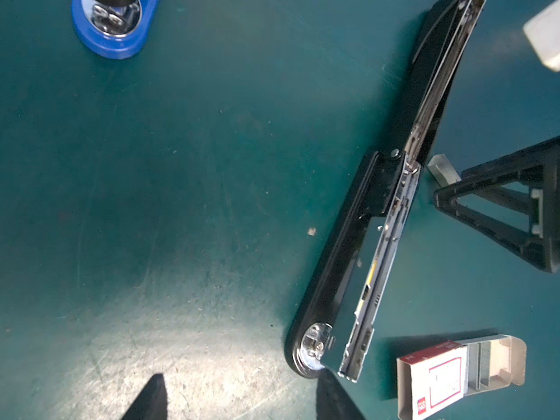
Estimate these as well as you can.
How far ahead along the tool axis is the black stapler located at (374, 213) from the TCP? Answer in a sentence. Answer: In the gripper's forward direction, the gap from the tips to the black stapler located at (374, 213) measures 0.105 metres.
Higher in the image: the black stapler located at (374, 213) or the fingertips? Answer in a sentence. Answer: In the image, the black stapler located at (374, 213) appears higher than the fingertips.
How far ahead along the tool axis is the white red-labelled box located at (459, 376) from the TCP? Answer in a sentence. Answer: In the gripper's forward direction, the gap from the tips to the white red-labelled box located at (459, 376) measures 0.093 metres.
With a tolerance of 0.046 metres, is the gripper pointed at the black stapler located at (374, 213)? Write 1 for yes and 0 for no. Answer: 0
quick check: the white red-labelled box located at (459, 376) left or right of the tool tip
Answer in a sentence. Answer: Horizontally, the white red-labelled box located at (459, 376) is offset from the gripper to the right.
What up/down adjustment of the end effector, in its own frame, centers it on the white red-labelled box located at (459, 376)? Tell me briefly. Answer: It's 0.135 metres down.
